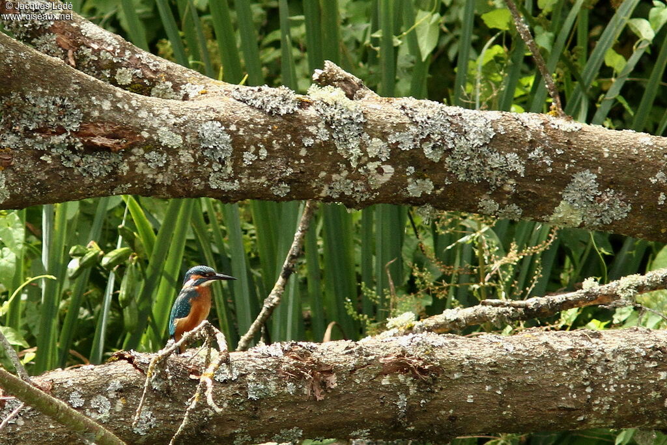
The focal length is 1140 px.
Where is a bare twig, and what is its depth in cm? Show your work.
Location: (281, 278)
Endpoints: (244, 350), (316, 203)
Size in pixels = sqrt((316 - 244)**2 + (350 - 203)**2) = 164 px
Real size ~ 23.6 cm
Distance = focal length * real size / size in pixels = 1140 * 23.6 / 164 = 164.0 cm
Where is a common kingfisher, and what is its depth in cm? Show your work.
Location: (193, 301)
Endpoints: (174, 340), (210, 267)
Size in pixels = sqrt((210 - 174)**2 + (340 - 267)**2) = 81 px
Real size ~ 14.2 cm
Distance = focal length * real size / size in pixels = 1140 * 14.2 / 81 = 199.9 cm
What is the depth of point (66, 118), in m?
1.20
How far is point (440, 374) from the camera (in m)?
1.40
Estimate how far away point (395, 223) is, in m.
1.79
